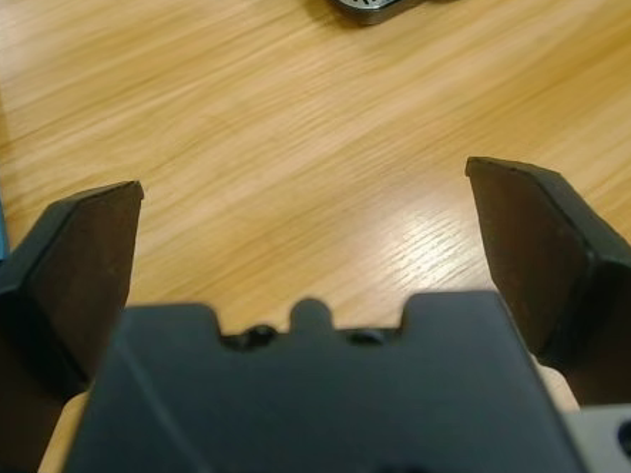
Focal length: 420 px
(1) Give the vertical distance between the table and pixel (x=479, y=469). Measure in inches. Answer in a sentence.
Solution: Relative to the table, the height of pixel (x=479, y=469) is 9.5 in.
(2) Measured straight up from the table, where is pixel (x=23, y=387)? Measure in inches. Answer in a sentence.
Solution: Pixel (x=23, y=387) is 7.8 in above the table.
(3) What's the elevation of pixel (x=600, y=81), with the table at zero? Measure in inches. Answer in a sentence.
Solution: Measured up from the table, pixel (x=600, y=81) is at 0.0 in.
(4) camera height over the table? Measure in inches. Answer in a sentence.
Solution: The lens's height over the table is 11.1 in.
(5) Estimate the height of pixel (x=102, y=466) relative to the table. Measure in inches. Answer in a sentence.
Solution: Pixel (x=102, y=466) is 9.2 in above the table.
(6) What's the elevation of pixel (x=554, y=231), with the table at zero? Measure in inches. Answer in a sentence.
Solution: Relative to the table, the height of pixel (x=554, y=231) is 8.1 in.
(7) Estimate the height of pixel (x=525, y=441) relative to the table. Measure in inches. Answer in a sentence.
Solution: Measured up from the table, pixel (x=525, y=441) is at 9.4 in.
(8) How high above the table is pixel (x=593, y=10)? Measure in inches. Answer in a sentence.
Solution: Measured up from the table, pixel (x=593, y=10) is at 0.0 in.
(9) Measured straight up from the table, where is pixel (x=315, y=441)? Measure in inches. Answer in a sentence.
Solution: Pixel (x=315, y=441) is 9.3 in above the table.
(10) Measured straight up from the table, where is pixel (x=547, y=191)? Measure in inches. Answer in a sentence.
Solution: Pixel (x=547, y=191) is 8.0 in above the table.
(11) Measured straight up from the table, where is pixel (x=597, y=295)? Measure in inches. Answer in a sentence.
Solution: Pixel (x=597, y=295) is 8.3 in above the table.
